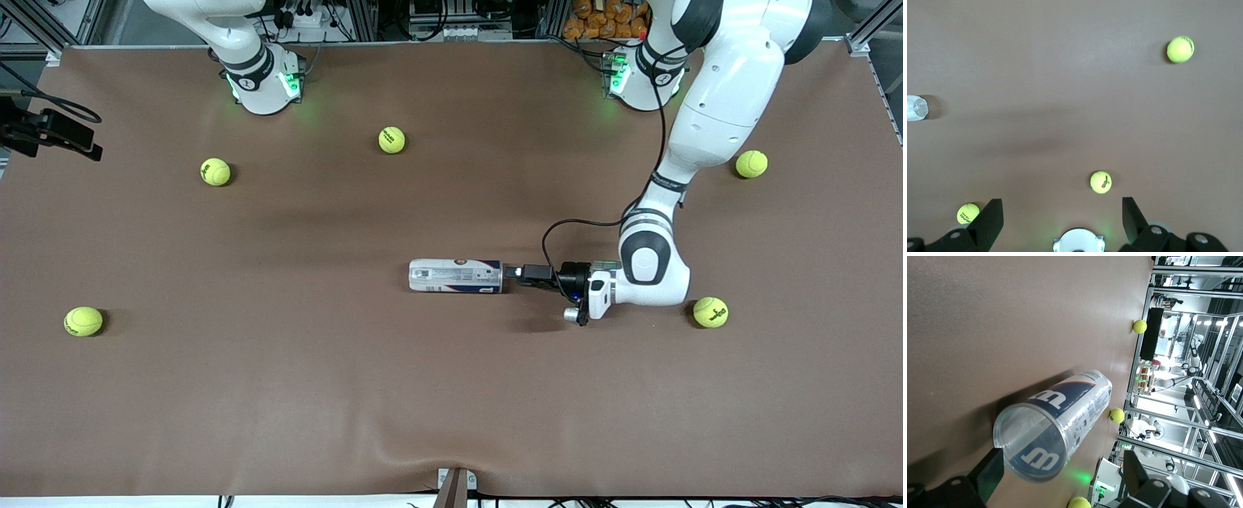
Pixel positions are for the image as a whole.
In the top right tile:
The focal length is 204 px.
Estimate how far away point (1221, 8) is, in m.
0.560
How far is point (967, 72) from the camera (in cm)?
60.2
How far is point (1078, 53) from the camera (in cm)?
58.9
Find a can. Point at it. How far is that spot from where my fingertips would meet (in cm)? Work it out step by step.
Where the fingertips would meet: at (1062, 200), depth: about 16.4 cm
Can: at (916, 108), depth: about 57.4 cm
Ahead = object depth - fingertip depth = 57.4 - 16.4 = 41.0 cm
Right of the fingertips: about -44.4 cm
Down from the fingertips: about -11.2 cm
Total distance = sqrt(ahead^2 + right^2 + down^2) = sqrt(41.0^2 + (-44.4)^2 + (-11.2)^2) = 61.5 cm
